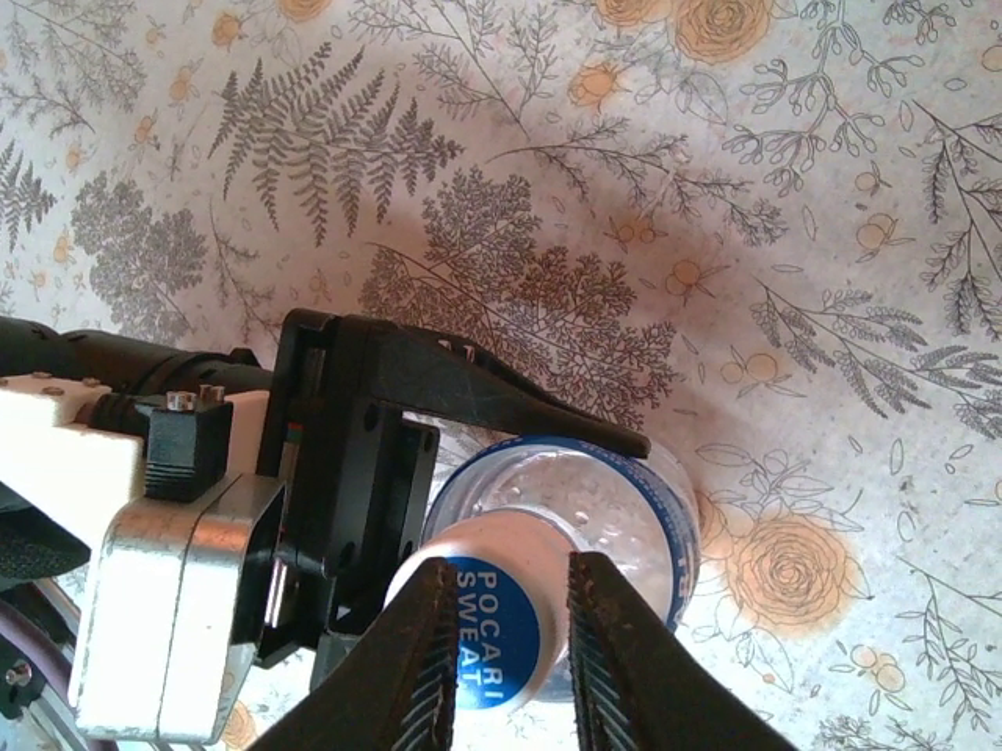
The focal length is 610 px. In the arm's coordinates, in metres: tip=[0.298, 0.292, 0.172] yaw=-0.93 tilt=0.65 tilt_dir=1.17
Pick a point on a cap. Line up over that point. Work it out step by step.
Cap: pixel (489, 629)
Going straight down, the gripper lands at: (519, 583)
Error right in the picture ≈ -0.005 m
Error up in the picture ≈ -0.008 m
Picture right, in the arm's axes = (cos(yaw), sin(yaw)) = (cos(-0.93), sin(-0.93)) = (0.598, -0.802)
Picture up, in the arm's axes = (-sin(yaw), cos(yaw)) = (0.802, 0.598)
Move = error right × picture right + error up × picture up = -0.005 × (0.598, -0.802) + (-0.008) × (0.802, 0.598) = (-0.009, -0.001) m
Target = tip + move = (0.298, 0.292) + (-0.009, -0.001) = (0.289, 0.291) m
Length of the move = √((-0.009)² + (-0.001)²) = 0.009 m
Lined up before moving (within 0.02 m)? 0.009 < 0.02, so yes
